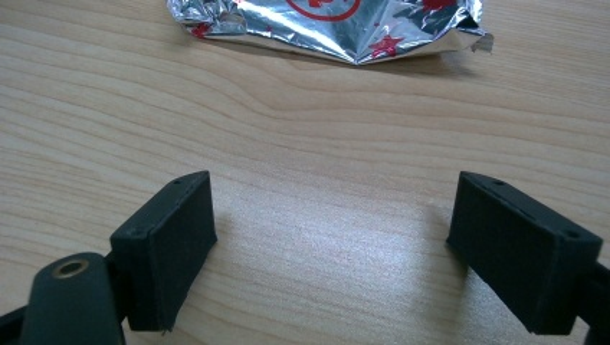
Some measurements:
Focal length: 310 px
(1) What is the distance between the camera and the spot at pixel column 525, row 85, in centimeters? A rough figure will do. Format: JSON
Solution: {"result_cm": 13}
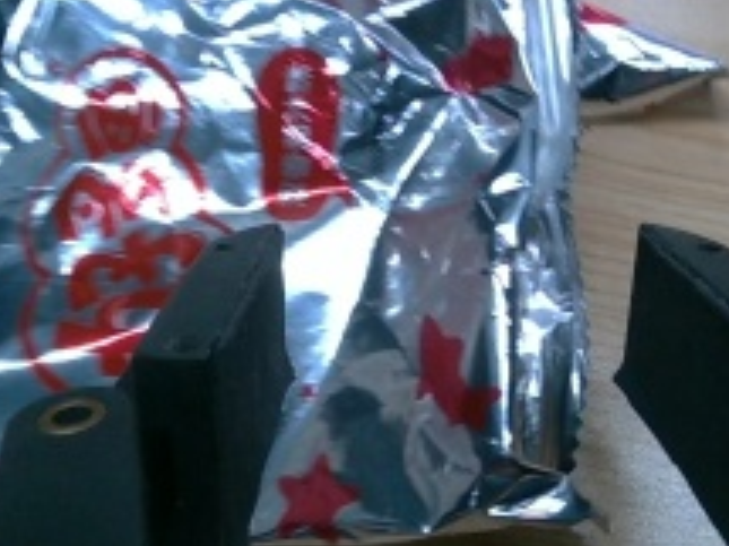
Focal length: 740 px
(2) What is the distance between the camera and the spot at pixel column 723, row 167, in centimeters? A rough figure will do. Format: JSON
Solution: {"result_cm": 14}
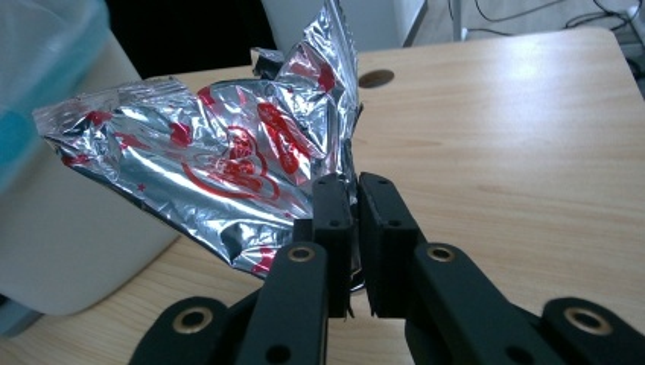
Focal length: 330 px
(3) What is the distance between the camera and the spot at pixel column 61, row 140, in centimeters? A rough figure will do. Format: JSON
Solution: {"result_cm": 12}
